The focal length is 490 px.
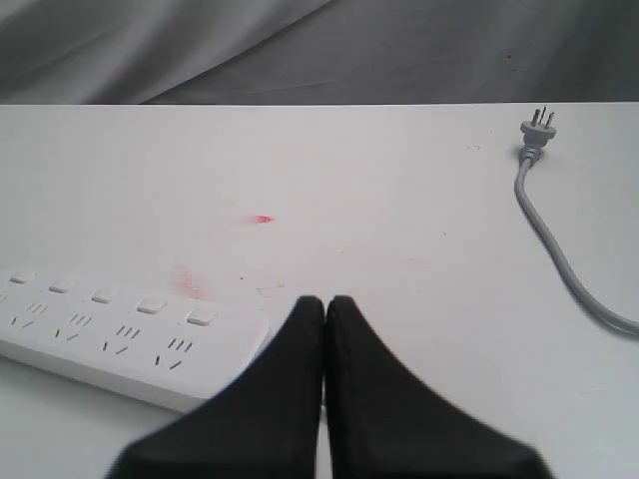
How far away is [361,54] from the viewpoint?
46.14 inches

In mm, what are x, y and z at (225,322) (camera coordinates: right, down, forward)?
(-62, 69, 326)

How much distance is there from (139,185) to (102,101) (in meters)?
0.943

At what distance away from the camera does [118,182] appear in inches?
22.62

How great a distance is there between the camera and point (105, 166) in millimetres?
614

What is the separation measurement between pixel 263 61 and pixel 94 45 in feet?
1.458

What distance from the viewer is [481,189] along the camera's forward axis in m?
0.486

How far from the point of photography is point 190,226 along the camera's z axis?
48.1 cm

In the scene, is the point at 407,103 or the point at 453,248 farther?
the point at 407,103

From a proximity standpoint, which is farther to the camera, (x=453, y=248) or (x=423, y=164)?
(x=423, y=164)

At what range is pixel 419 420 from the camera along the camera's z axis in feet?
0.214

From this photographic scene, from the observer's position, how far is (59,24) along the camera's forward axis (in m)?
1.259

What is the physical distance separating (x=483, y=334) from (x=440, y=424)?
29.4cm

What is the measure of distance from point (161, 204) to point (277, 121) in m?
0.224

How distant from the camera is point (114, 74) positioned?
131.6 centimetres

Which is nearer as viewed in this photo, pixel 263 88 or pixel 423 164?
pixel 423 164

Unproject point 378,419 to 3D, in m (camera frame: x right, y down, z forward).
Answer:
(0.008, 0.026, 0.065)
